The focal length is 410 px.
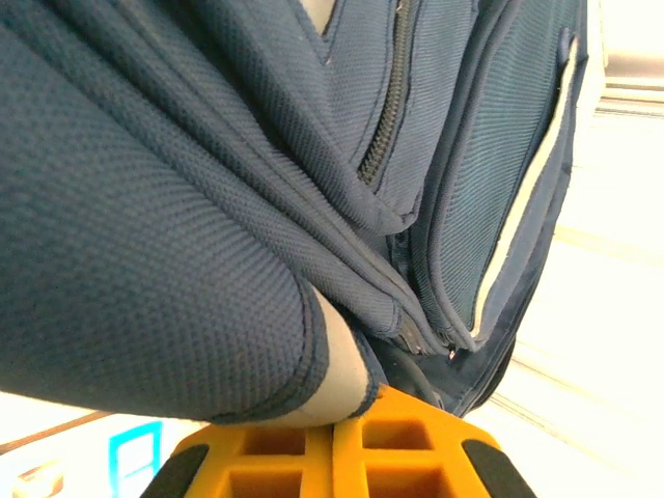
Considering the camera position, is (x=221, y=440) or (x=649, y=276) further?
(x=649, y=276)

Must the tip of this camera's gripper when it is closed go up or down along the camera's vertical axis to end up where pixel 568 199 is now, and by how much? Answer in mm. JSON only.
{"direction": "up", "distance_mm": 113}

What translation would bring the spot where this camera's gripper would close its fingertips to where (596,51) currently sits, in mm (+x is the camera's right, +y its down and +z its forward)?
(374, -307, 465)

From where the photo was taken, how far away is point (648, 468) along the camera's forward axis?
547mm

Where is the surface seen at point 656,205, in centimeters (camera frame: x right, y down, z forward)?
(50.0, -6.1, 60.8)

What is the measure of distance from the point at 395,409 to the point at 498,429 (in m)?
0.699

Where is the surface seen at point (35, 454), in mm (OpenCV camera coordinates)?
(-120, 86, 165)

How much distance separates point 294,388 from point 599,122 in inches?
31.77

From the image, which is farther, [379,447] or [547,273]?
[547,273]

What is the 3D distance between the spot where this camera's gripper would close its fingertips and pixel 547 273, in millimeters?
682

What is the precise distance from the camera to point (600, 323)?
2.014 ft

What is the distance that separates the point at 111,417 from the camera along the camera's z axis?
182 millimetres

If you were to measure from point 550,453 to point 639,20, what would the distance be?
66.7 centimetres

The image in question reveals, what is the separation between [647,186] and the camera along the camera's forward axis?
0.619 m

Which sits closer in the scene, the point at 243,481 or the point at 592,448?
the point at 243,481

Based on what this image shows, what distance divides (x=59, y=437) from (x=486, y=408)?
26.06 inches

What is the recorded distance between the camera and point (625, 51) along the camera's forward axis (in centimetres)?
66.7

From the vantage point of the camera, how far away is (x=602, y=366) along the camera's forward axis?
601 mm

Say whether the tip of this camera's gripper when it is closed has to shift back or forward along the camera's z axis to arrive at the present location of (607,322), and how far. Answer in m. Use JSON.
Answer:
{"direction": "forward", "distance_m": 0.515}

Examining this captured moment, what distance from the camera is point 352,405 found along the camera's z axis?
64 mm

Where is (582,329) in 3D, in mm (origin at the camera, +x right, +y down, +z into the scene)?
(397, 129, 625)

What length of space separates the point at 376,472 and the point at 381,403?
0.017m

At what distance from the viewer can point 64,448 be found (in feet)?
0.566

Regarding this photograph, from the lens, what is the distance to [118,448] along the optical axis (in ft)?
0.625
